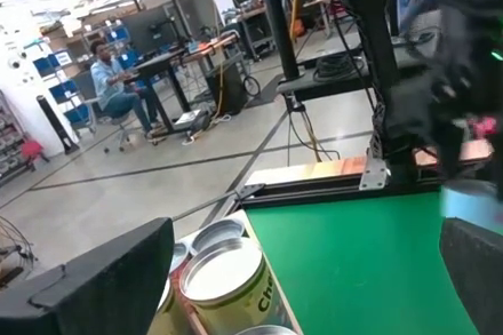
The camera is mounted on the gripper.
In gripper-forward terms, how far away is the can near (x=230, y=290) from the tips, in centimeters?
11.5 centimeters along the approach axis.
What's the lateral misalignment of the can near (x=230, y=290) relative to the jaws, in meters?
Just about 0.042 meters left.
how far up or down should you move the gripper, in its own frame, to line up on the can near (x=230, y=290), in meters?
You'd move 0.111 meters down.
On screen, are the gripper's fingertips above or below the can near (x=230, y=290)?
In the image, the gripper's fingertips are above the can near (x=230, y=290).
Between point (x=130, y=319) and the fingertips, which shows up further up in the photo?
The fingertips are further up in the photo.
